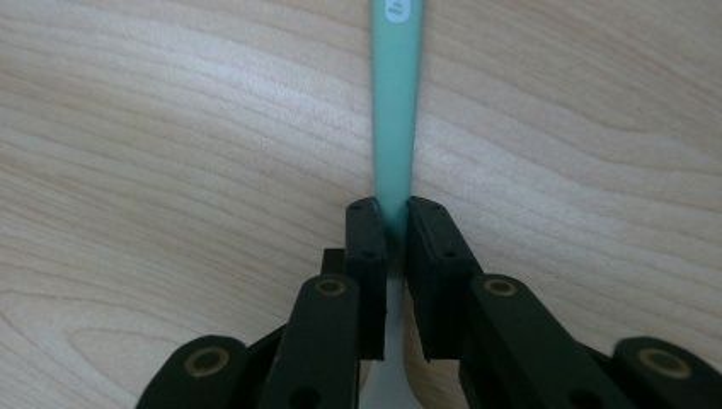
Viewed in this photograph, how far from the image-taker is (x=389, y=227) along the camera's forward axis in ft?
0.310

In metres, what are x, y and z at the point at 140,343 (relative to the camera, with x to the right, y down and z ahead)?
(-0.069, 0.044, 0.115)

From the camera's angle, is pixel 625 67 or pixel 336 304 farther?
pixel 625 67

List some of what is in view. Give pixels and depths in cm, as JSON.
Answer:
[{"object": "wooden table", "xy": [154, 128], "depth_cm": 11.5}, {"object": "slim green strip", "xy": [395, 103], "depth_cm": 8.8}]

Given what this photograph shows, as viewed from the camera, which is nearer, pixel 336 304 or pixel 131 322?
pixel 336 304

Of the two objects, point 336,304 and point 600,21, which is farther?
point 600,21

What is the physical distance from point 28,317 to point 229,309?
0.065m

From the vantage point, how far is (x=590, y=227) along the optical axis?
111 mm

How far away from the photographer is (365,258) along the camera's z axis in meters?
0.074

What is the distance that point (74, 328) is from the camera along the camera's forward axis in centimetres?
11.6

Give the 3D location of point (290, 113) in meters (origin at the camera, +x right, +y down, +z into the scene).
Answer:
(-0.021, -0.028, 0.113)

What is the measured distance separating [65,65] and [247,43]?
0.058 m

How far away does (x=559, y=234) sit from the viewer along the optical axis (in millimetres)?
111

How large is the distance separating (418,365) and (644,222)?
0.263 ft

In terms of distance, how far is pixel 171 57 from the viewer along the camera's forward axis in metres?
0.115

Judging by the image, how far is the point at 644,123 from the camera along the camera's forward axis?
0.110m

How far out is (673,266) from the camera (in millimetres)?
110

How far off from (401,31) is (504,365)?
7.1cm
